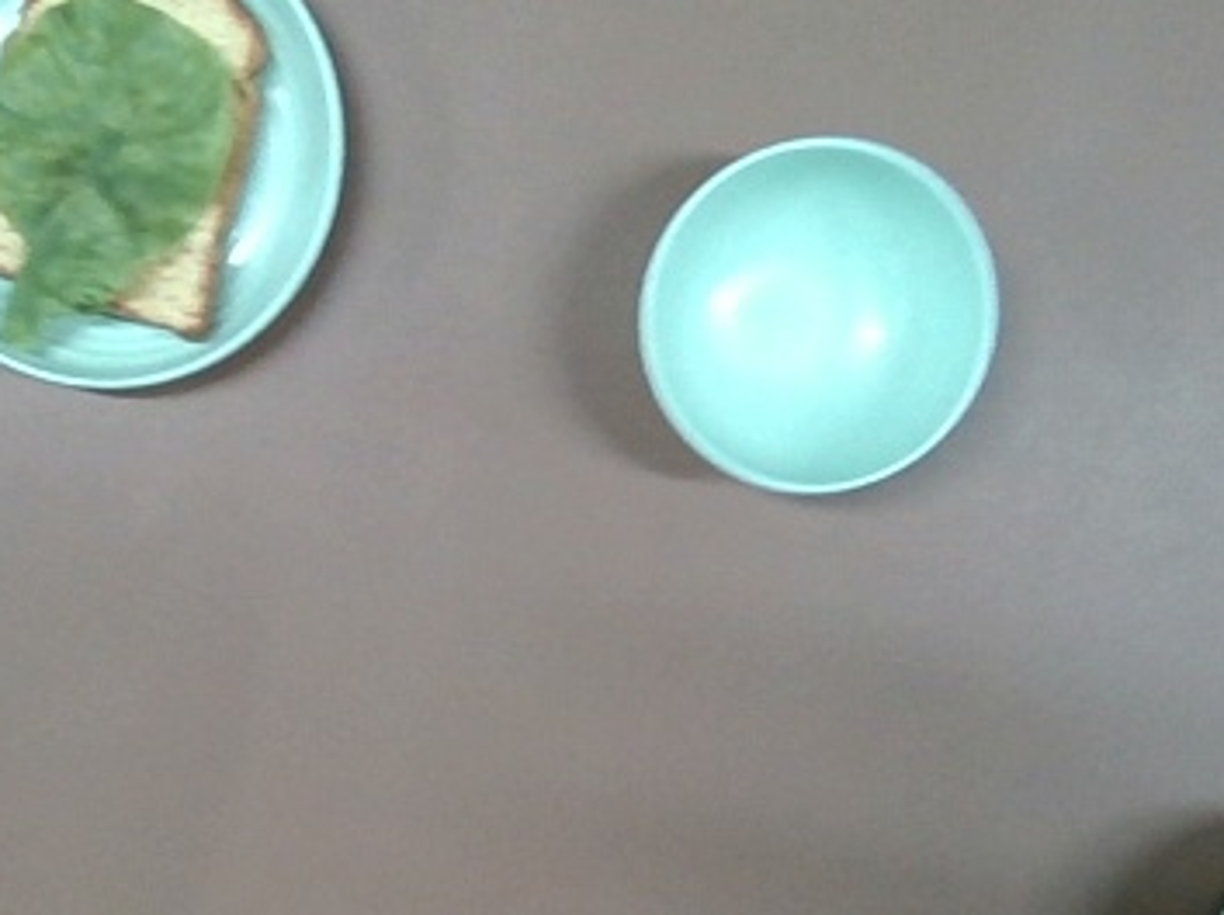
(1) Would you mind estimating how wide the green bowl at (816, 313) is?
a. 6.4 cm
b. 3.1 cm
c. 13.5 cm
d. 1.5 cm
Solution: c. 13.5 cm
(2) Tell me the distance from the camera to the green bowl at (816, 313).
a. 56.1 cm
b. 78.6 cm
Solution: a. 56.1 cm
